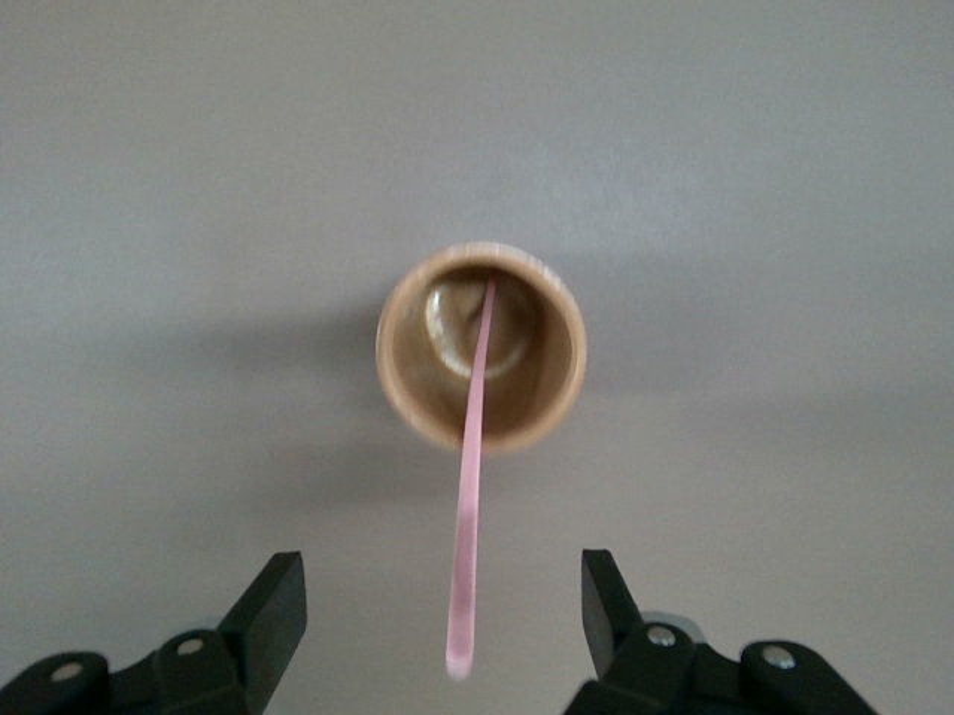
Query: What side-to-side motion aligns the claw with the orange-brown cup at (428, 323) in centimetres? Round it. Return JSON. Positive means right.
Result: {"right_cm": -2}
Query: How much does the wrist need to advance for the fingertips to be even with the orange-brown cup in centimetres? Round it. Return JSON.
Result: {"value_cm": 19}
Query: State the up/down offset of the orange-brown cup from the gripper's pointing line in the gripper's frame. (in centimetres) Round it. Return JSON. Count down as positive.
Result: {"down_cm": -6}
